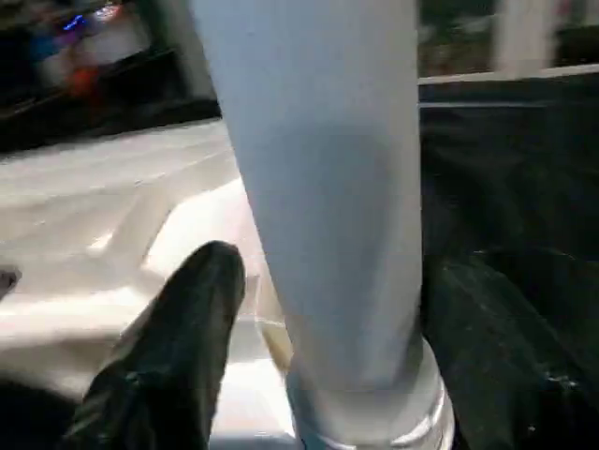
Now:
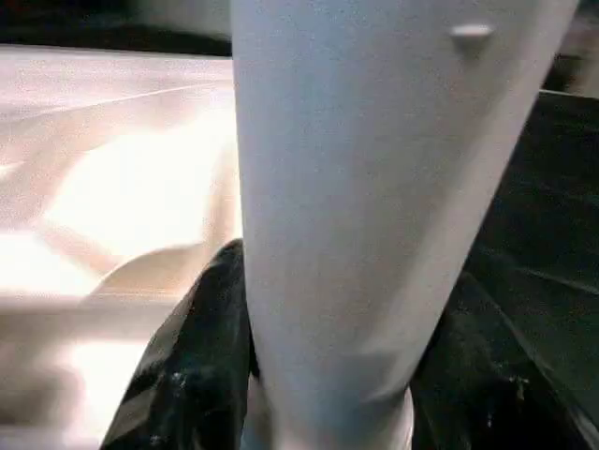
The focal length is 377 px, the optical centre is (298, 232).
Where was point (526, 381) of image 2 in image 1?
on the gripper
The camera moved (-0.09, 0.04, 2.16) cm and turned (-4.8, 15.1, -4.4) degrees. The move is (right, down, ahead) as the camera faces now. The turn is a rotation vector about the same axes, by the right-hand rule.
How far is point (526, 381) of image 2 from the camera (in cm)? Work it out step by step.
Match in image 1: it moves with the camera, so can't triangulate
Depth ≈ 5.6 cm
